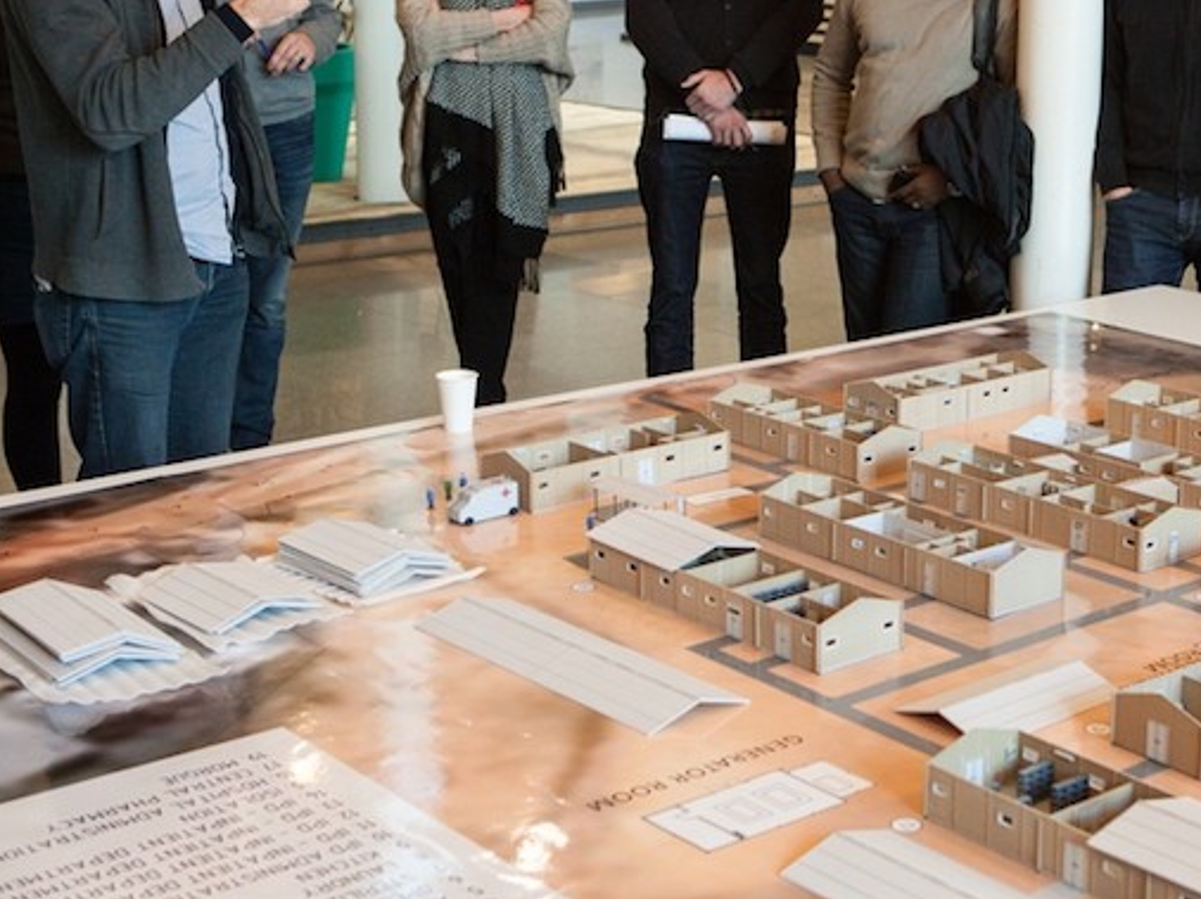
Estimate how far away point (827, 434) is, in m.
3.07
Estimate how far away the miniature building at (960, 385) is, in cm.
334.8
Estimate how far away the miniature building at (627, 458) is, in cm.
293.8
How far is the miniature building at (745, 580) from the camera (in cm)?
245.5
